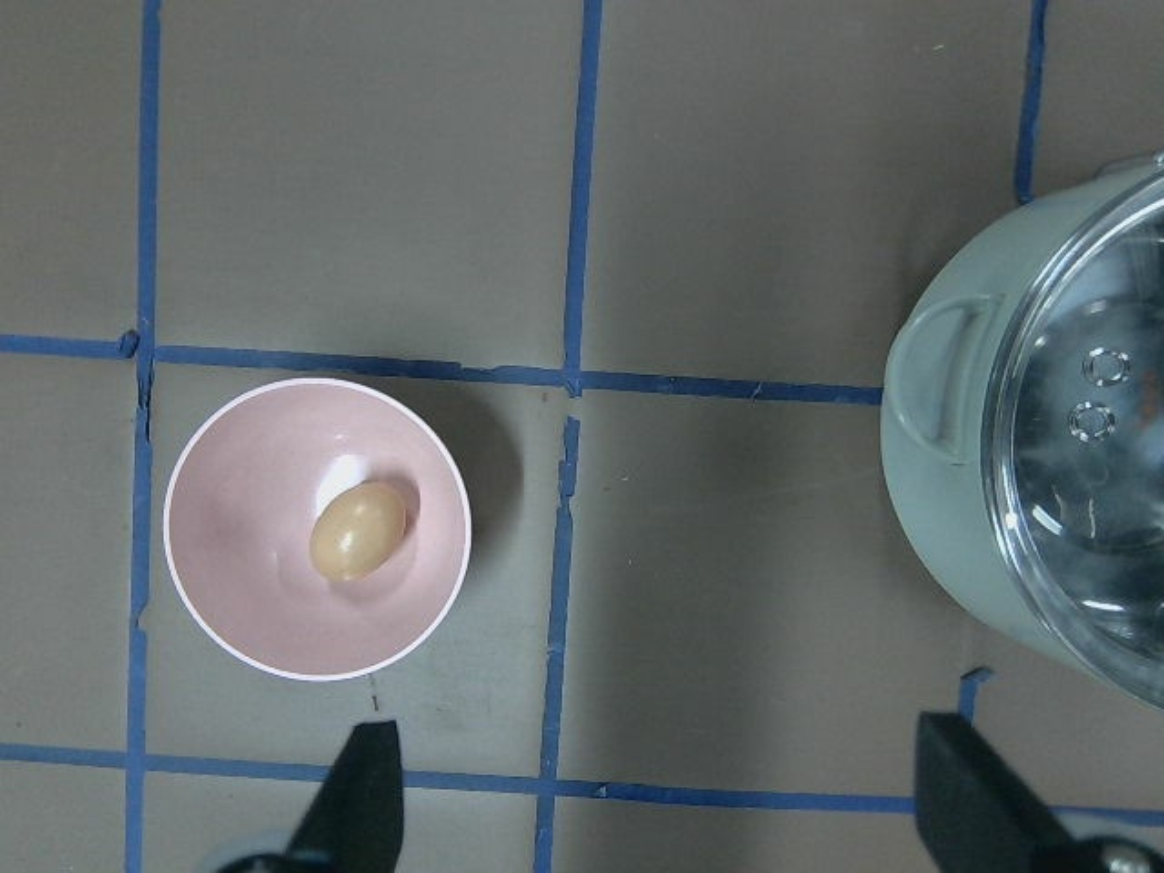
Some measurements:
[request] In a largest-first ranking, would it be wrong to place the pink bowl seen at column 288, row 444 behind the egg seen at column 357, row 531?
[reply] Yes.
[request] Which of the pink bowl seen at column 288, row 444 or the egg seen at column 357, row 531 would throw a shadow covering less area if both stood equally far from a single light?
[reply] The egg.
